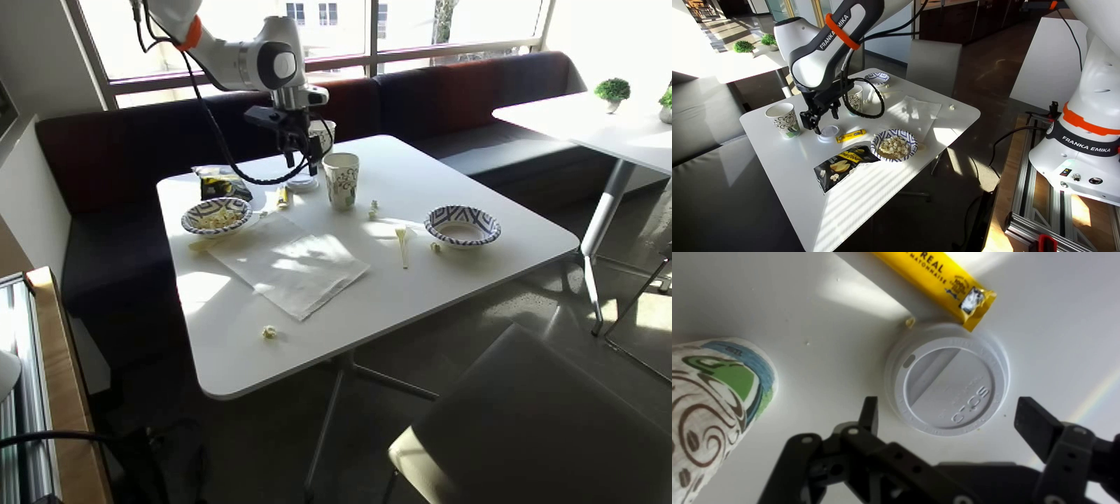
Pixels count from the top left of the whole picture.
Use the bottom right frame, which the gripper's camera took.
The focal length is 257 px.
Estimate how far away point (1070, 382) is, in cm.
19.1
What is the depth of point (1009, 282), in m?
0.166
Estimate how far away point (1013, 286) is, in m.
0.167
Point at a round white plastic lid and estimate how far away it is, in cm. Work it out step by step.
Position in the image: (952, 385)
Edges: (888, 355), (1001, 404)
Size in pixels = √((1001 - 888)² + (404 - 355)²) = 123 px
Real size ≈ 9.1 cm
Distance = focal length · real size / size in pixels = 257 · 9.1 / 123 = 19.0 cm
